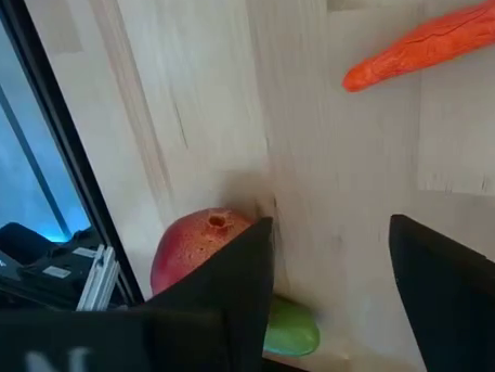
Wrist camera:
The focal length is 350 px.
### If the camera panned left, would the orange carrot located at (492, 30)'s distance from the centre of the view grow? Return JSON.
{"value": "yes"}

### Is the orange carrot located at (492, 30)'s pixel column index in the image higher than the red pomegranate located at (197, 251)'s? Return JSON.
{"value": "yes"}

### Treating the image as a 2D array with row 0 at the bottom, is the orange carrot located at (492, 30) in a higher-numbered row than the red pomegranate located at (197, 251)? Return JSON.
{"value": "yes"}

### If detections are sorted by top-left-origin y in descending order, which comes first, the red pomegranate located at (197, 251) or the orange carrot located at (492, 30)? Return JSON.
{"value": "the red pomegranate"}

